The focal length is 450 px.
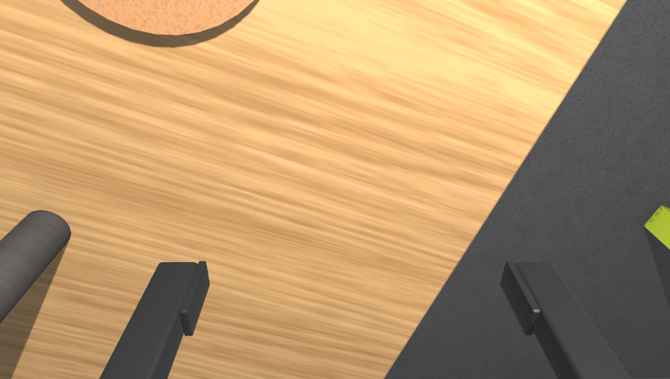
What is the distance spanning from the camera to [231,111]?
0.671ft

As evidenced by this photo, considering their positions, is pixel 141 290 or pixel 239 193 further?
pixel 141 290

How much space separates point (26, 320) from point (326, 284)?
0.589ft

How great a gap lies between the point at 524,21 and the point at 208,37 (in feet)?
0.435

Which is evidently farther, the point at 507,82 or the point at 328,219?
the point at 328,219

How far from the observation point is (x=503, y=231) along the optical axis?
1283 millimetres

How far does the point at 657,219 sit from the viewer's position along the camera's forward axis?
4.080 ft

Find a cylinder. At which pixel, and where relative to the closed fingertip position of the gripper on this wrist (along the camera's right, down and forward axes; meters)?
[28, 254], offset (-0.146, 0.004, 0.065)

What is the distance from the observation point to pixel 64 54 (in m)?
0.190

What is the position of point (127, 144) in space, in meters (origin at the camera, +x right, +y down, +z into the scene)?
(-0.098, -0.021, 0.211)

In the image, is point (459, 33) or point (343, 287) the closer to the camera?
point (459, 33)

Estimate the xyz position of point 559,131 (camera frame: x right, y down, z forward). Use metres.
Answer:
(0.569, -0.147, 1.133)

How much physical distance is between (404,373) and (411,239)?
148.7 cm

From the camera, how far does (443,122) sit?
21.0 centimetres

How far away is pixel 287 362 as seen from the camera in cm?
28.9

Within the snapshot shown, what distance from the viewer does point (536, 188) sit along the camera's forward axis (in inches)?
47.80

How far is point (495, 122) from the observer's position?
21.0 centimetres

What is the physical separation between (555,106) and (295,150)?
0.123 m
